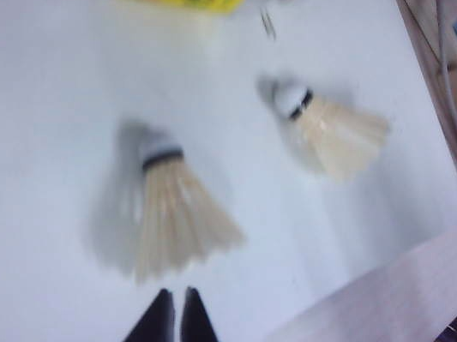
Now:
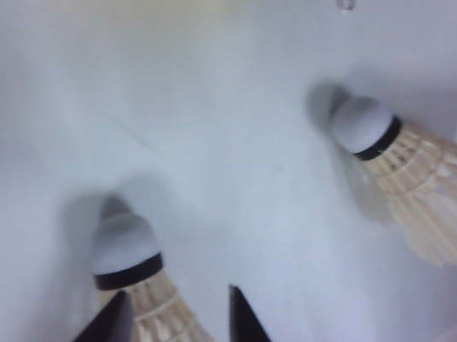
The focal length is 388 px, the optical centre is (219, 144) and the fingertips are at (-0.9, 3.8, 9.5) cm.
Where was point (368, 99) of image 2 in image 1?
[292, 82]
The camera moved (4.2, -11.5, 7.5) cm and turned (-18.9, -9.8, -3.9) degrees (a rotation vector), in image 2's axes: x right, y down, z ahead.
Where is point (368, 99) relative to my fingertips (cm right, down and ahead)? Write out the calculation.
In image 1: (292, 82)
Lens distortion: small
With the camera's turn undone = (292, 82) rotated by (18.9, 9.8, 3.9) degrees = (388, -61)
Disparity in y = -61 - 99 = -160 px
Pixels from centre = -61 - 144 = -205 px
Depth = (focal length * move down - pixels from centre * move ahead) / disparity = (388 * (-11.5) - (-205) * 7.5) / (-160) = (-4462 - (-1537.5)) / (-160) = -2924.5 / (-160) = 18.3 cm
Right of the camera = (x - centre x) * depth / focal length = (368 - 219) * 18.3 / 388 = 7.0 cm
Down from the camera = (y - centre y) * depth / focal length = (99 - 144) * 18.3 / 388 = -2.1 cm
Offset = (right, down, depth) - fingertips = (7.0, -2.1, 18.3) - (-0.9, 3.8, 9.5) = (7.9, -5.9, 8.8) cm
Between the fingers? no
